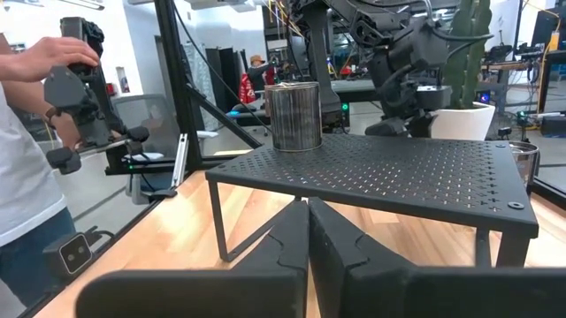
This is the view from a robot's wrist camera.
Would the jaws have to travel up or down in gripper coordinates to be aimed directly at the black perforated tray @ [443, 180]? Down
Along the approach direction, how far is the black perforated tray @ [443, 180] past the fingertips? 14.9 centimeters
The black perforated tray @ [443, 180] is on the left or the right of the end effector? Right
